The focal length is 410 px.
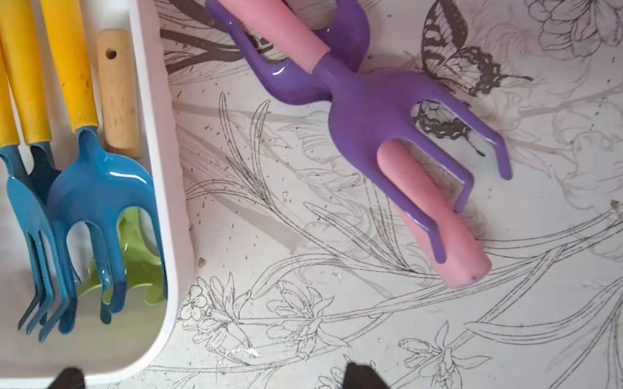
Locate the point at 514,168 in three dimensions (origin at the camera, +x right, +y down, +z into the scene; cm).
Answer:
(10.7, -1.5, 25.8)

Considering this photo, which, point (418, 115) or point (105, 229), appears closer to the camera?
point (105, 229)

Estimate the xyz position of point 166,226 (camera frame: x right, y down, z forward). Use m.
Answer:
(-0.074, 0.015, 0.197)

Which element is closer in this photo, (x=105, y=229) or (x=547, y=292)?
(x=105, y=229)

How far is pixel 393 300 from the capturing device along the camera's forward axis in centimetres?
26.4

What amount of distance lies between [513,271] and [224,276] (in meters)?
0.17

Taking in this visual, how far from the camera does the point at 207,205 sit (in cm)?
26.3

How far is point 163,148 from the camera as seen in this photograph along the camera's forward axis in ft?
0.68

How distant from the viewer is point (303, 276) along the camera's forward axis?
26.4cm

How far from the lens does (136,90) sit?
0.25 meters

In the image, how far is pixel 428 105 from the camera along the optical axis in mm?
257

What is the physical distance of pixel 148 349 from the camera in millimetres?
204

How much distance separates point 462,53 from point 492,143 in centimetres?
5.2

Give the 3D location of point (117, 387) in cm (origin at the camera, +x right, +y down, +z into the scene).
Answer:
(-13.7, 12.7, 27.3)

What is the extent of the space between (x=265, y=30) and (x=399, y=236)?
0.451 feet

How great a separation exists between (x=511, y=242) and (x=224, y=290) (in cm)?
16.8

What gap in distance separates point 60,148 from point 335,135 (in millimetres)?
194

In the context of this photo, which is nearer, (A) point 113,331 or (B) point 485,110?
(A) point 113,331

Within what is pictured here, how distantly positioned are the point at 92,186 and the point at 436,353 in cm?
22.4

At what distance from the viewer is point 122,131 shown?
0.24 m

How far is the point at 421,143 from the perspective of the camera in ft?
0.76
